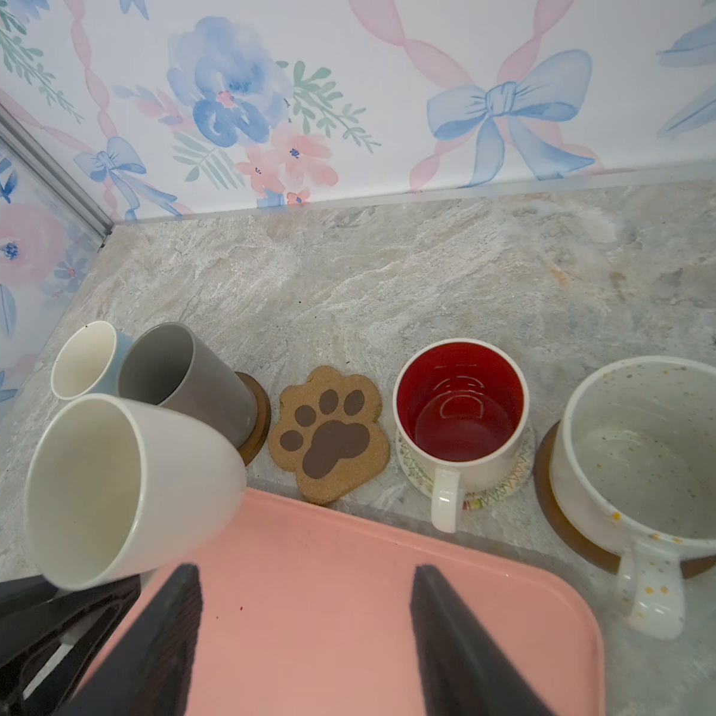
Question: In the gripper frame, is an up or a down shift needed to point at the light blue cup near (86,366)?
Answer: down

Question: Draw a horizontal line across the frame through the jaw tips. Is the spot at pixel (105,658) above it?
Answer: no

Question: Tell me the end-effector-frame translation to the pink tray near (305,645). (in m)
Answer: right: 0.004; down: 0.235; forward: 0.120

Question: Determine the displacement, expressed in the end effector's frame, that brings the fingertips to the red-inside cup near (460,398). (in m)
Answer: right: 0.130; down: 0.086; forward: 0.213

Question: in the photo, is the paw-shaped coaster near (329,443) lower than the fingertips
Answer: no

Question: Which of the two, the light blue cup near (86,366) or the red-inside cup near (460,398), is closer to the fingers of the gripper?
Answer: red-inside cup

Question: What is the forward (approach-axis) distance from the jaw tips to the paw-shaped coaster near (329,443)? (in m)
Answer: 0.237

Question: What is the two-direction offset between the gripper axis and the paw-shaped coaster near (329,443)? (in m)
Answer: right: 0.027; down: 0.147

